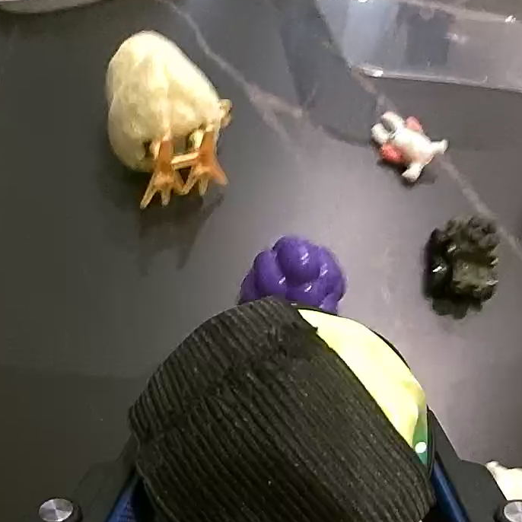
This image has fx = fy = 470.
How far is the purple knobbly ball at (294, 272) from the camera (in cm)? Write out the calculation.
Real span ≈ 3.6 cm
Edge pixels: (251, 267), (344, 278)
Apparent span = √((344 − 251)² + (278 − 267)²) = 94 px
Distance from the camera = focal length × real span ÷ apparent span = 470 × 3.6 ÷ 94 = 18.0 cm
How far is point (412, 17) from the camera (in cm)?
24.1
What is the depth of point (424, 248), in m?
0.21
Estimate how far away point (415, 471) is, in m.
0.07
